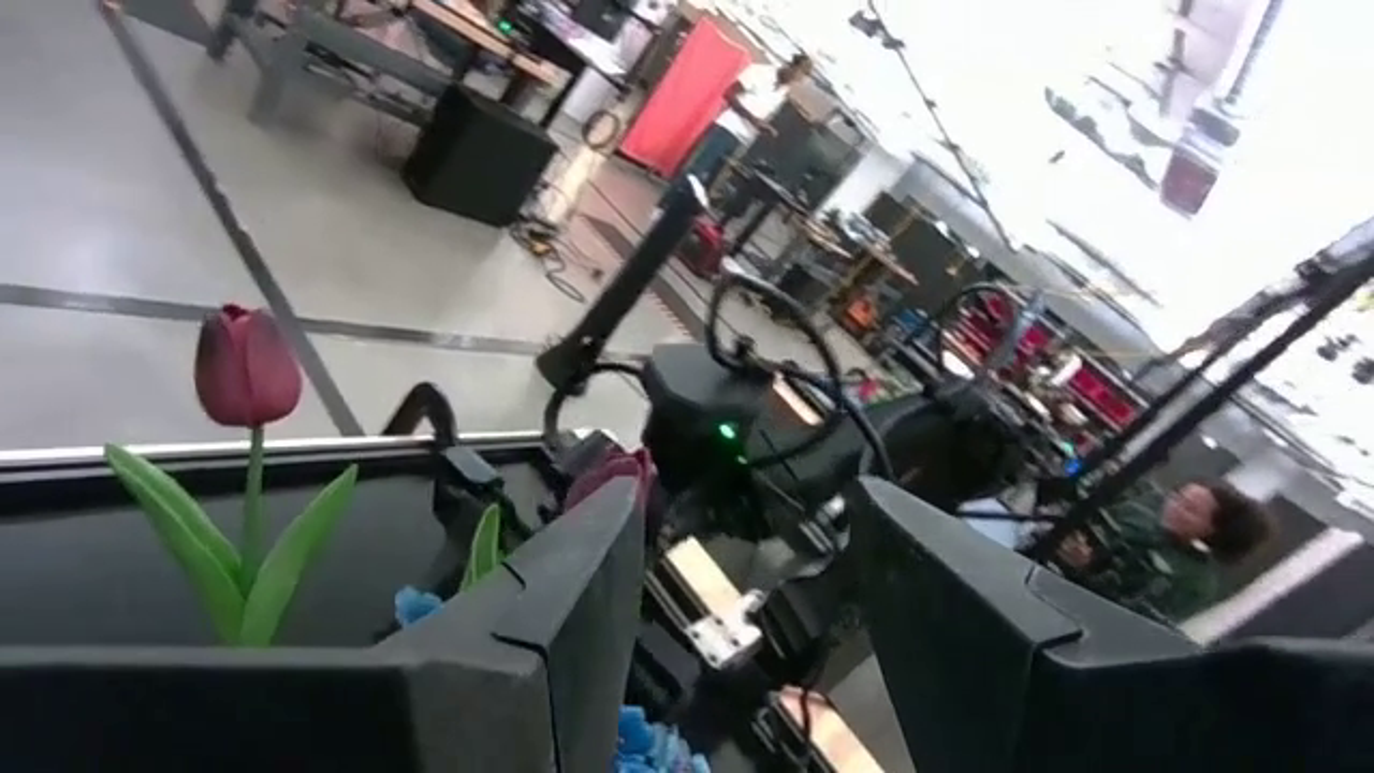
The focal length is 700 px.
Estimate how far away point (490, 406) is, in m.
2.583
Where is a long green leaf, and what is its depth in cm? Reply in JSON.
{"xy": [168, 505], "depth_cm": 27.0}
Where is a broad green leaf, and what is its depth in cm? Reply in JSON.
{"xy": [125, 462], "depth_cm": 26.5}
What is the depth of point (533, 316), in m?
3.433
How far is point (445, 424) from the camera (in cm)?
75.2
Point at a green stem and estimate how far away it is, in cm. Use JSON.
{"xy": [254, 479], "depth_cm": 28.5}
